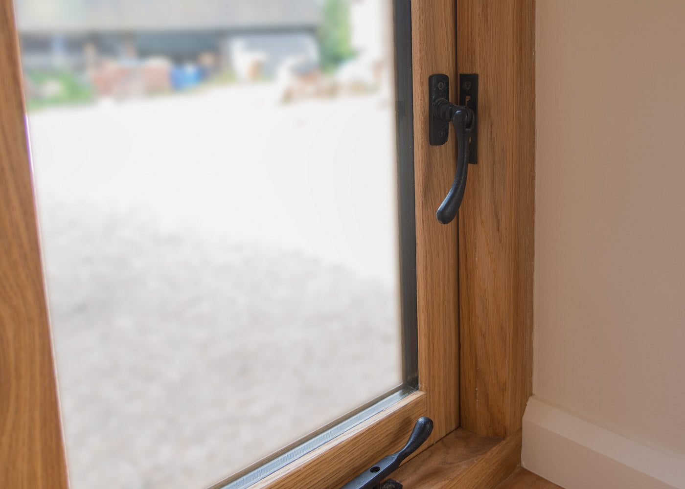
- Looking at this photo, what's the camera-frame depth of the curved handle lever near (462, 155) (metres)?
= 0.78
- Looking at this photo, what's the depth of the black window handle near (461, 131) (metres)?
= 0.78
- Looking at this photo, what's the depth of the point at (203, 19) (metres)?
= 1.03
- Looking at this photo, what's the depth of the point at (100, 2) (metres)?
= 0.94
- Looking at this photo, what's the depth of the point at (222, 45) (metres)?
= 1.01
